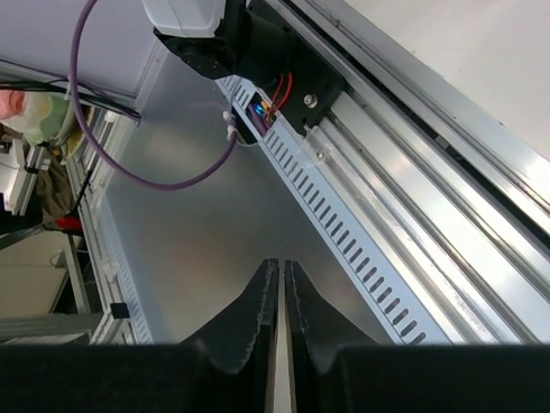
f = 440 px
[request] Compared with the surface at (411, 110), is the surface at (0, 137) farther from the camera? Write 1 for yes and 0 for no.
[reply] 1
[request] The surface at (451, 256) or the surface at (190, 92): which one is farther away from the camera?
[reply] The surface at (190, 92).
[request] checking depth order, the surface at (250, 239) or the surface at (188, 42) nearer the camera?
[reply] The surface at (188, 42).
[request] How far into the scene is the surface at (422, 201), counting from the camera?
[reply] 342 millimeters.
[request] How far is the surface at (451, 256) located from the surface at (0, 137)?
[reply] 1307 millimeters.
